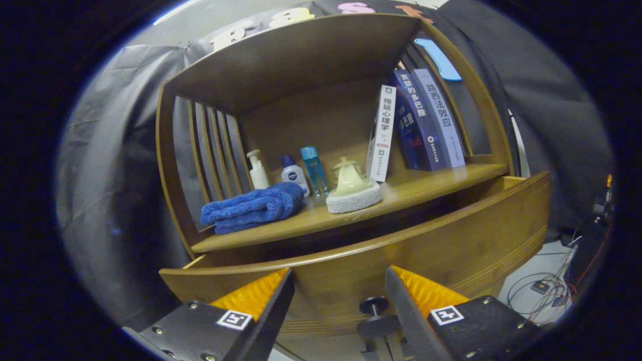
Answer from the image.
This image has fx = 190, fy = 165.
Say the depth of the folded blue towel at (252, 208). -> 0.279 metres
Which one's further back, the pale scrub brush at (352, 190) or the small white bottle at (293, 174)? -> the small white bottle
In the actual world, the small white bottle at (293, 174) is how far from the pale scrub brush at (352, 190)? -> 0.306 metres
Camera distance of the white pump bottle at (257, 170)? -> 0.513 metres
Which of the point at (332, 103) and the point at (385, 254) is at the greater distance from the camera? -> the point at (332, 103)
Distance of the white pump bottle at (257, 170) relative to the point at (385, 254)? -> 0.454 metres
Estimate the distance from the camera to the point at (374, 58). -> 0.408 metres
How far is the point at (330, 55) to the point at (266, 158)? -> 0.395 metres
